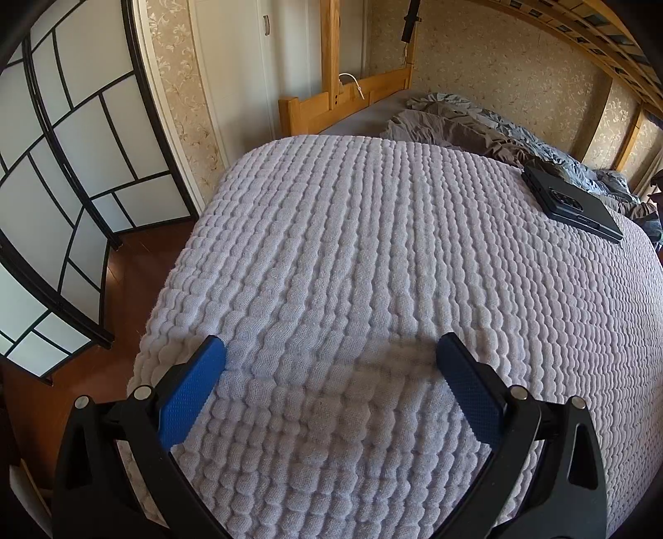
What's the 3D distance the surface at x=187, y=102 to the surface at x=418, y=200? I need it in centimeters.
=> ~112.8 cm
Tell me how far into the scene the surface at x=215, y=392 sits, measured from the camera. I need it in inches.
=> ~3.9 in
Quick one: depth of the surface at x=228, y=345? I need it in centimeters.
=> ~11.2 cm
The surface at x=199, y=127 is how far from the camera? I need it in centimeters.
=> ~91.1 cm
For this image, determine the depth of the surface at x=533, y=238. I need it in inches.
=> ~6.0 in
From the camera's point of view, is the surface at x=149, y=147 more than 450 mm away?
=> Yes
